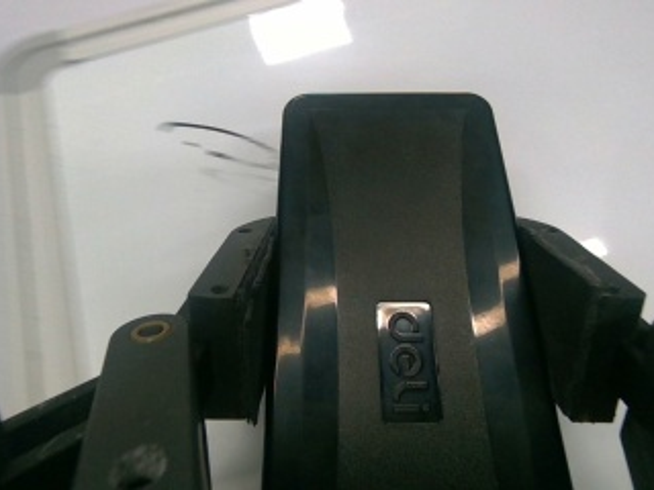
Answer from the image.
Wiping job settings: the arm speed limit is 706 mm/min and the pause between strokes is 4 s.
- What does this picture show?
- A dark gripper holds a black deli-branded eraser in front of a whiteboard with a few dark marks on it.
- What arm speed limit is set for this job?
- The arm speed limit is 706 mm/min.
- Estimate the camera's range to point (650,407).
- It's 6.0cm away.
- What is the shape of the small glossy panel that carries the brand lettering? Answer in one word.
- Rectangular
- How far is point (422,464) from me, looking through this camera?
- Point (422,464) sits about 6.8cm away.
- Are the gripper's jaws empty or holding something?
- Holding something
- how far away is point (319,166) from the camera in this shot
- It's 9.3cm away.
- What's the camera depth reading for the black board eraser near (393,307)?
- About 7.9cm.
